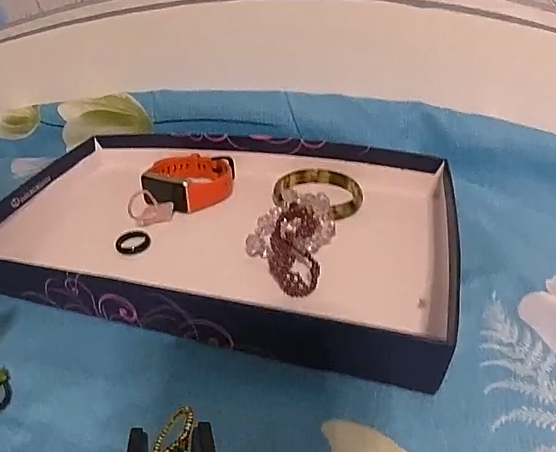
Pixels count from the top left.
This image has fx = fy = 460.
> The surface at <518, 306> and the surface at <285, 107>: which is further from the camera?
The surface at <285, 107>.
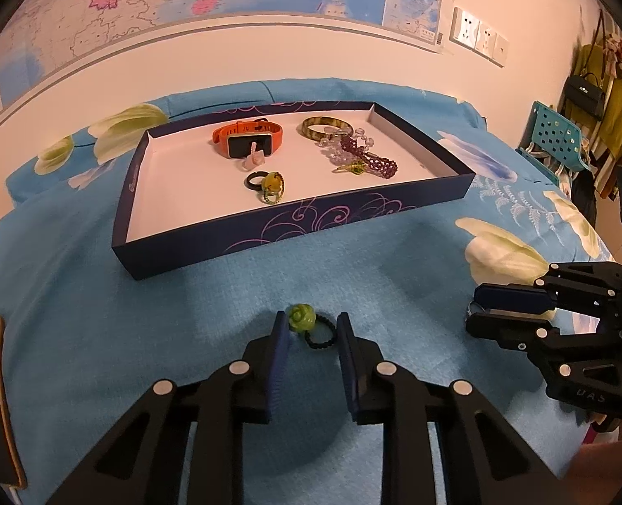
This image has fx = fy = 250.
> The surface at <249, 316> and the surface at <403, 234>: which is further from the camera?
The surface at <403, 234>.
